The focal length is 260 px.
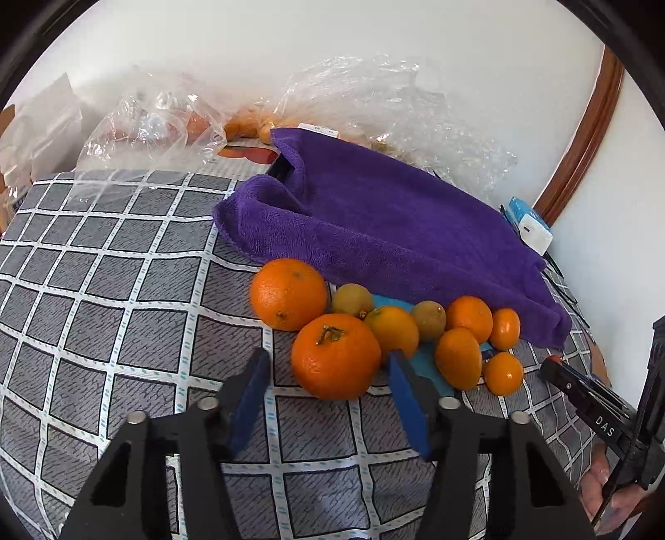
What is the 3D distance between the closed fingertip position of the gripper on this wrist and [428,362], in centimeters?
6.8

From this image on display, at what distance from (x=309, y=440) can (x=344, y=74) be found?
42.2 cm

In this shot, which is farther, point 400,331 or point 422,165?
point 422,165

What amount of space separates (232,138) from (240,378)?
33.1 centimetres

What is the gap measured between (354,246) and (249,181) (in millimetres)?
84

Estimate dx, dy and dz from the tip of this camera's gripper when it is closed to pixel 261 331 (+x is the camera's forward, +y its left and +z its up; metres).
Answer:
(0.002, 0.036, 0.012)

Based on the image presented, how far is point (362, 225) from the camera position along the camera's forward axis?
0.722 ft

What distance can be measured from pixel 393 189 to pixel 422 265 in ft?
0.591

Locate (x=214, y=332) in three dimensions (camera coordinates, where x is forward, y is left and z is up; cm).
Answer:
(12.2, 5.9, -2.2)

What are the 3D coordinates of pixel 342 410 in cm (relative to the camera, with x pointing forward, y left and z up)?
(11.5, -0.7, -6.0)

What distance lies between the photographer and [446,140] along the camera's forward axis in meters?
0.342

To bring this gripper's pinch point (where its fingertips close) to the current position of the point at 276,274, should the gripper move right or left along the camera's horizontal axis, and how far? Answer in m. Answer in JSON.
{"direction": "left", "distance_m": 0.026}

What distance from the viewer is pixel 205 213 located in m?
0.173

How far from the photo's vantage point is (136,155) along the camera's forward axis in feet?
0.575

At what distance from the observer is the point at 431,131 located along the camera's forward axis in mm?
341

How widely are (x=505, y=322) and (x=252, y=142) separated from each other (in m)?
0.367

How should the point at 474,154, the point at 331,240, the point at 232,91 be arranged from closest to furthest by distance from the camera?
the point at 331,240 < the point at 232,91 < the point at 474,154

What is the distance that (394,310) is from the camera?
0.438 feet

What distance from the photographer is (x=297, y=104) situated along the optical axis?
296mm

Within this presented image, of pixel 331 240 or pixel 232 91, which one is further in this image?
pixel 232 91

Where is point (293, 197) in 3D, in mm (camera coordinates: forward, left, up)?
(181, 26, 68)

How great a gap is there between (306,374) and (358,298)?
5.6 cm

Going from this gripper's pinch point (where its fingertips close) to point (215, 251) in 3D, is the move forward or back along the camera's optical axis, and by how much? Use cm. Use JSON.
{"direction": "forward", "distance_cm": 2.2}

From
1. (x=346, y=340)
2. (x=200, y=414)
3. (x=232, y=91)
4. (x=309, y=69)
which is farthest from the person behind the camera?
(x=232, y=91)

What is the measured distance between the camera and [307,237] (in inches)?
5.87

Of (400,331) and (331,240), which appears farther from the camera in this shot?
(331,240)

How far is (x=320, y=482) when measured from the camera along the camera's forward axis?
3.50 inches
